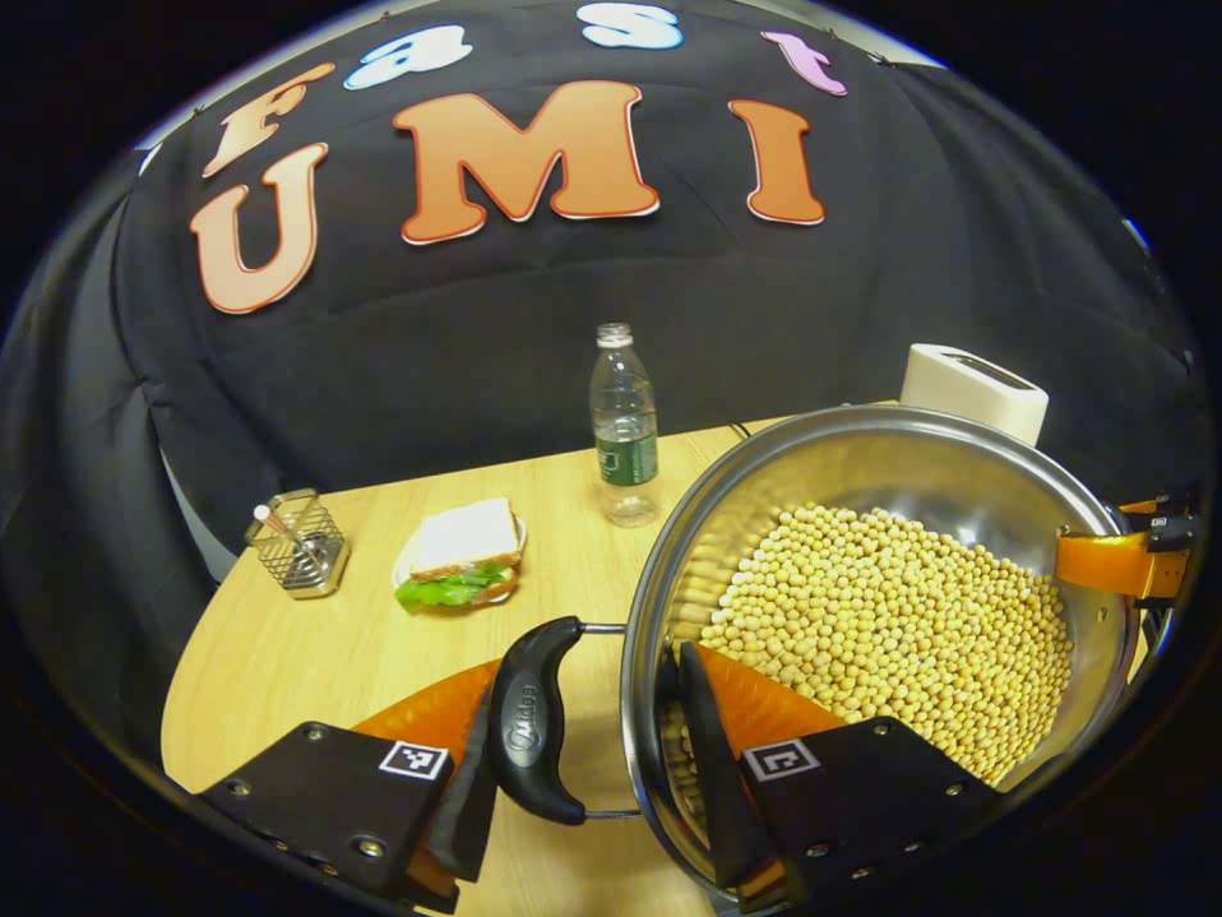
To fit around the bottle, the fingers should spread 2 inches.
